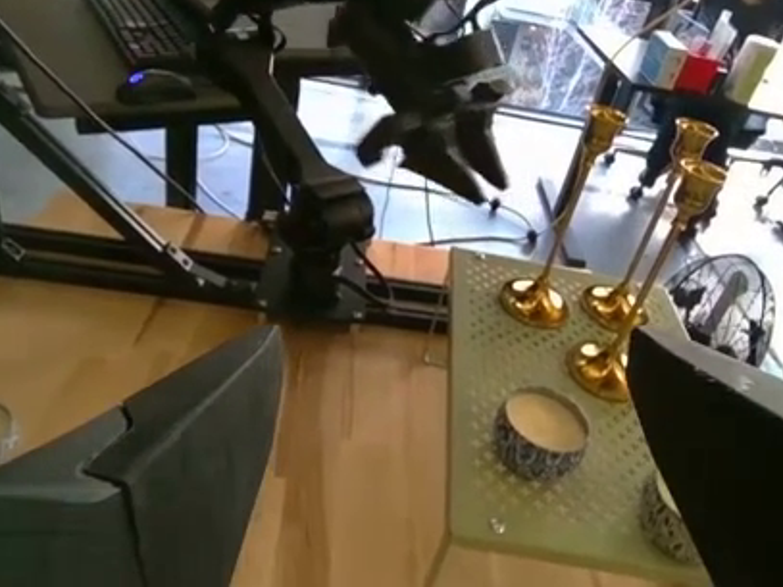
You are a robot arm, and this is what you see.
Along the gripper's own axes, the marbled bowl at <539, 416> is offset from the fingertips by 7.8 centimetres to the right, 20.5 centimetres down and 25.9 centimetres forward.
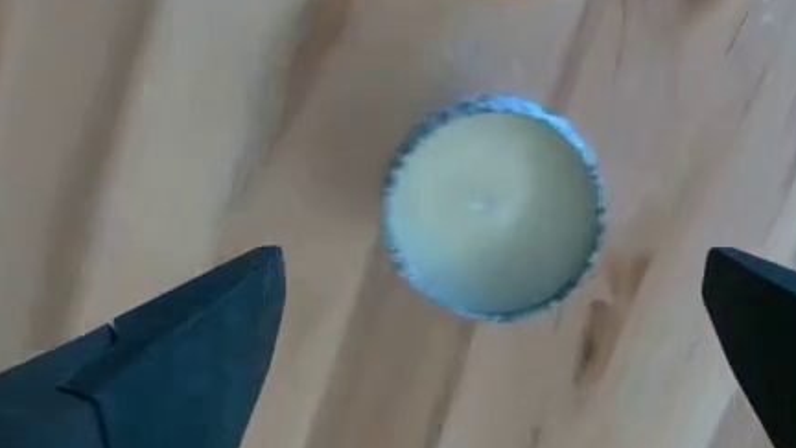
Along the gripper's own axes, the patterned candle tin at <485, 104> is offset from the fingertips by 0.1 centimetres to the left, 1.5 centimetres up and 5.9 centimetres forward.
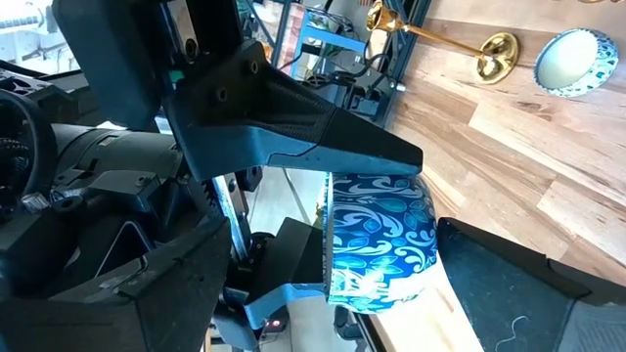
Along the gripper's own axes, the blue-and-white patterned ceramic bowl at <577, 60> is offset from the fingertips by 24.1 centimetres to the right, 6.0 centimetres up and 22.5 centimetres forward.
